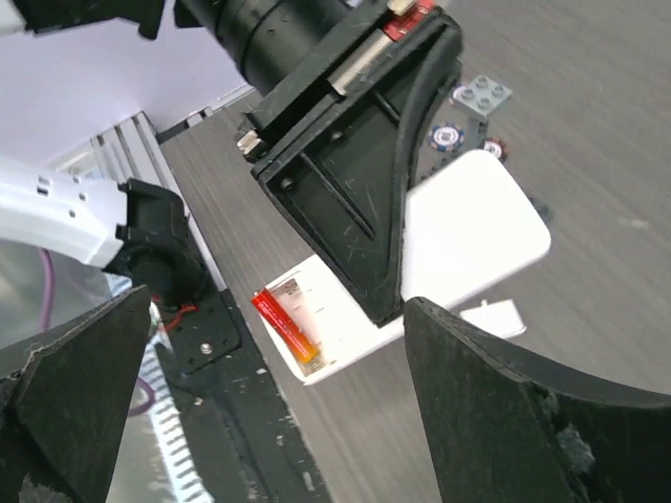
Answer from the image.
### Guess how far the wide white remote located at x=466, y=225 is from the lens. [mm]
191 millimeters from the camera.

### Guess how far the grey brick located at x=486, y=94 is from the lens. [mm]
361 millimeters from the camera.

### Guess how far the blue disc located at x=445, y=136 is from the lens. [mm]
525 millimeters from the camera.

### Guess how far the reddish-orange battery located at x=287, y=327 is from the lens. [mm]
221 millimeters from the camera.

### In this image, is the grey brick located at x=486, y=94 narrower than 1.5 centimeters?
No.

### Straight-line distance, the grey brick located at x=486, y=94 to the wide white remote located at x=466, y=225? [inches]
Straight line: 8.8 inches.

